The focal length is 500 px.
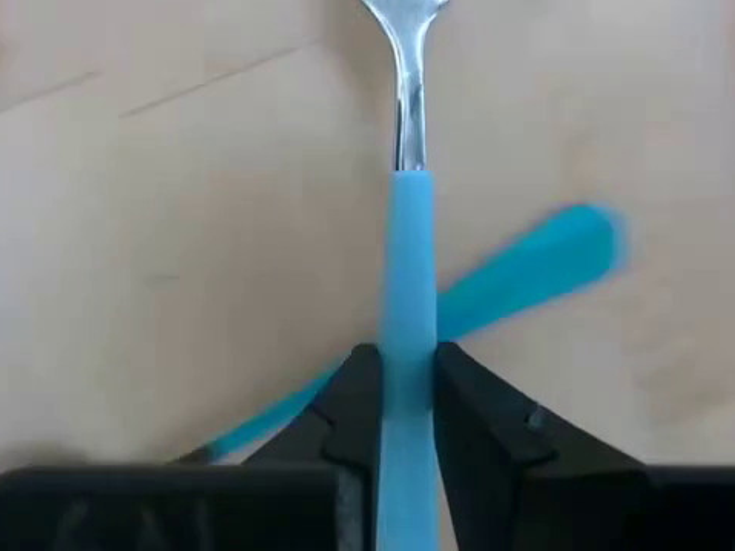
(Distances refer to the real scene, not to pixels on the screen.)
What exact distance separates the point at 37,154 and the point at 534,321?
124mm

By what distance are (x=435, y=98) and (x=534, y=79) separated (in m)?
0.03

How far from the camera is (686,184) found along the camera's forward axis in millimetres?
129

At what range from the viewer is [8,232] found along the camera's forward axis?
109 millimetres

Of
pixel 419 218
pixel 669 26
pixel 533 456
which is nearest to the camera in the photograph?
pixel 533 456

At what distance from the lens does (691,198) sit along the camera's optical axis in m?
0.13

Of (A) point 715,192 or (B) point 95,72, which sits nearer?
(B) point 95,72

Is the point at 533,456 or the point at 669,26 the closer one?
the point at 533,456

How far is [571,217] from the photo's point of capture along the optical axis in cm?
12.5

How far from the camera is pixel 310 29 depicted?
0.11 m

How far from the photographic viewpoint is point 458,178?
12.0 centimetres

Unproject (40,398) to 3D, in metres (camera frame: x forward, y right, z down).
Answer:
(0.116, -0.078, 0.029)

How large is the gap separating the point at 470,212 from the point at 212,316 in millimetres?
67

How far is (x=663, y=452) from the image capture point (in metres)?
0.14

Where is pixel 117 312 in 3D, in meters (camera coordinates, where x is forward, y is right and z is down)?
(0.115, -0.059, 0.009)

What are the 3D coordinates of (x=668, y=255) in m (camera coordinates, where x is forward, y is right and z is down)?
(0.131, 0.078, -0.005)

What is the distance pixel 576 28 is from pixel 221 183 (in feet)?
0.30

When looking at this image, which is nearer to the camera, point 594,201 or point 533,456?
point 533,456

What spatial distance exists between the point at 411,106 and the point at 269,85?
33 millimetres

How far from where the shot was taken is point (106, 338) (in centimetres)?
11.6

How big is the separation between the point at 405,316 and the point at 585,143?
65mm

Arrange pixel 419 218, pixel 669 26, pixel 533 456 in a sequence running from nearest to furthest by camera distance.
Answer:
pixel 533 456, pixel 419 218, pixel 669 26

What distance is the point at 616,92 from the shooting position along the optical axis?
122 millimetres
